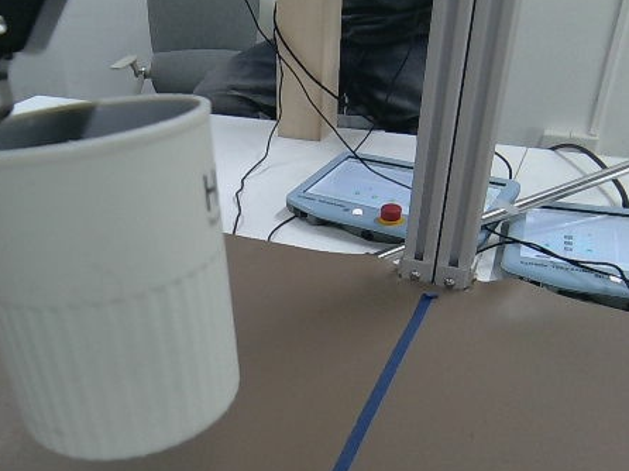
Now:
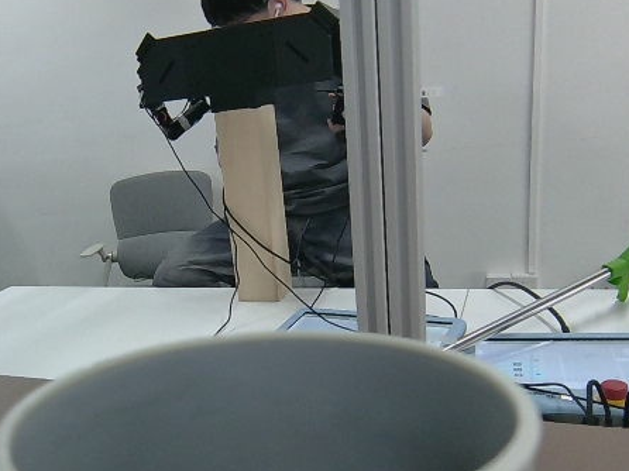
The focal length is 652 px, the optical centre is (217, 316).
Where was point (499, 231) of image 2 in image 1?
[568, 85]
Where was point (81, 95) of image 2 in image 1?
out of view
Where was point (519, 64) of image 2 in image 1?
out of view
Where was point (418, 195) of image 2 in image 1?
[511, 35]
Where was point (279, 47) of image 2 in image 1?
out of view
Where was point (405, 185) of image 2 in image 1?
[499, 22]
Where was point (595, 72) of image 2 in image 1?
out of view
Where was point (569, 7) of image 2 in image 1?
out of view
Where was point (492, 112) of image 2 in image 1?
out of view
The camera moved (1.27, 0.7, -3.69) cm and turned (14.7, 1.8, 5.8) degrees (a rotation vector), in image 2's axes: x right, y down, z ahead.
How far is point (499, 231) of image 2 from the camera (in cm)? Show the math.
Same point in image 1: (568, 85)
Lens distortion: small
Without the rotation = (568, 85) rotated by (-14.7, -1.8, -5.8) degrees = (507, 233)
Disparity in x = 507 - 499 = 8 px, too small to triangulate
Depth by eye ≈ 236.1 cm
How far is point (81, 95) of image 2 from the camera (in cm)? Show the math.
Same point in image 1: out of view, so can't triangulate
Depth by eye ≈ 280.6 cm
